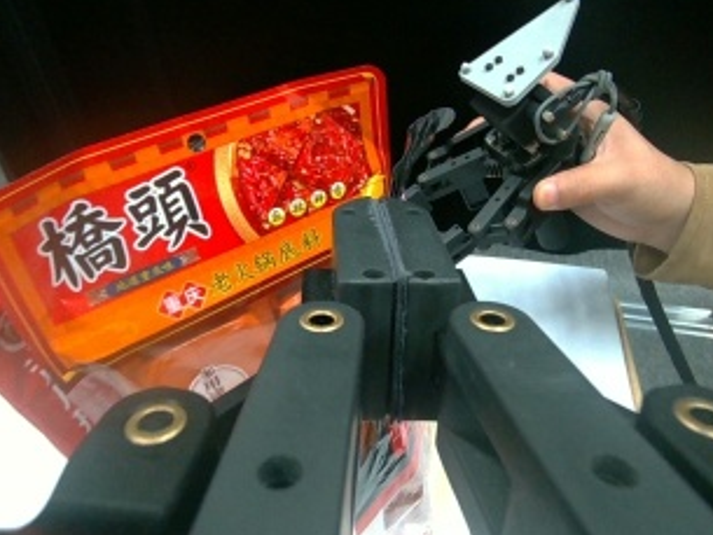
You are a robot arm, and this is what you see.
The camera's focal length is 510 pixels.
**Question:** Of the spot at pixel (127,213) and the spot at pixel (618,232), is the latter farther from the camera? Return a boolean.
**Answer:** True

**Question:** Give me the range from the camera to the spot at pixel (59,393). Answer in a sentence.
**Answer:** The z-distance from the camera to the spot at pixel (59,393) is 241 millimetres.

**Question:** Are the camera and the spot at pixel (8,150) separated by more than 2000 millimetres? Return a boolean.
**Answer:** False

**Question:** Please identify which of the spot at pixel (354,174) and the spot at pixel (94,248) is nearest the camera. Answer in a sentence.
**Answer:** Depth-wise, of the spot at pixel (354,174) and the spot at pixel (94,248), the nearer is the spot at pixel (94,248).

